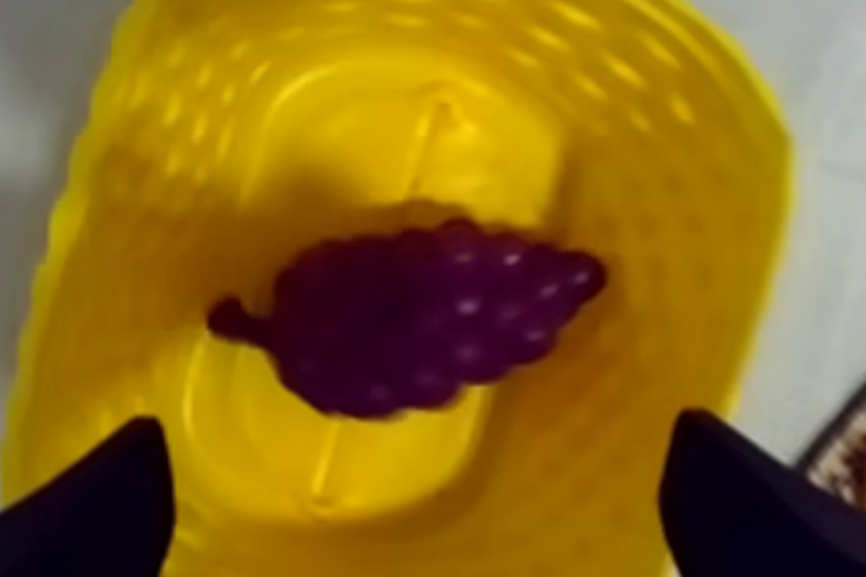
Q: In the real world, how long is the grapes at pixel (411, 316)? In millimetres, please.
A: Looks like 130 millimetres.
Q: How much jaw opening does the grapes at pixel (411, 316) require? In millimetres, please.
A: About 62 millimetres, judging by the image.
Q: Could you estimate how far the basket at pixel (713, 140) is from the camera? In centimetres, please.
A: That's 22.8 centimetres.
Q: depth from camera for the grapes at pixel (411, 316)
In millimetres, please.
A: Somewhere near 257 millimetres.
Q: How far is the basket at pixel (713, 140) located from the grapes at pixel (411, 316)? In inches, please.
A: Best guess: 4.4 inches.
